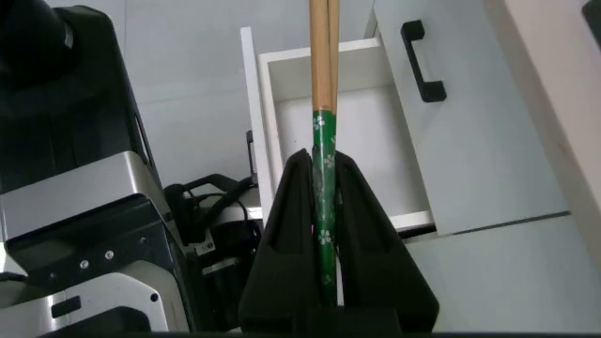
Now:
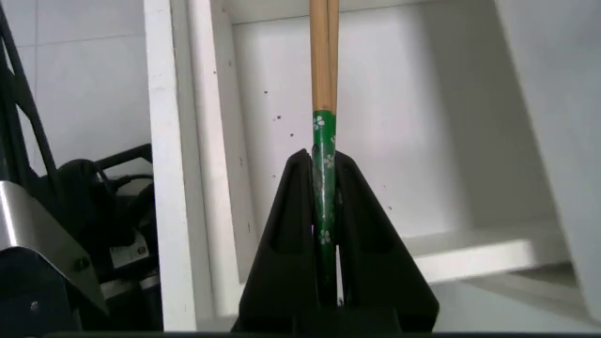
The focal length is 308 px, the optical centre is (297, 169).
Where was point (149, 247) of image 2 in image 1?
[216, 242]
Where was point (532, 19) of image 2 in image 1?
[409, 116]
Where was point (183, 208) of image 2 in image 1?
[271, 195]
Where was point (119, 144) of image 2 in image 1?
[184, 175]
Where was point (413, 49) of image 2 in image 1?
[381, 113]
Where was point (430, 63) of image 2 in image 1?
[391, 121]
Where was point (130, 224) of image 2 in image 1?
[204, 227]
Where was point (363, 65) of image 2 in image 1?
[352, 124]
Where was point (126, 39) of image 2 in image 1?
[188, 101]
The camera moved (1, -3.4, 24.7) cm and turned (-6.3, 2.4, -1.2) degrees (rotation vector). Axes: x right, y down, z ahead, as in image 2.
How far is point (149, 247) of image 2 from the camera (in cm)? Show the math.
Same point in image 1: (216, 242)
Lens distortion: small
With the camera's turn undone = (216, 242) rotated by (6.3, -2.4, 1.2) degrees = (203, 206)
Shift in x = 203 − 149 = 54 px
Pixels from centre = 203 − 297 = -94 px
Depth = (focal length × move right − pixels from centre × move ahead) / shift = (308 × 1 − (-94) × 24.7) / 54 = (308 − (-2321.8)) / 54 = 2629.8 / 54 = 48.7 cm
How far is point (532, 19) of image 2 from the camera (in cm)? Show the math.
Same point in image 1: (409, 116)
Lens distortion: small
With the camera's turn undone = (409, 116) rotated by (6.3, -2.4, 1.2) degrees = (399, 84)
Shift in x = 399 − 532 = -133 px
Pixels from centre = 399 − 297 = 102 px
Depth = (focal length × move right − pixels from centre × move ahead) / shift = (308 × 1 − 102 × 24.7) / (-133) = (308 − 2519.4) / (-133) = -2211.4 / (-133) = 16.6 cm
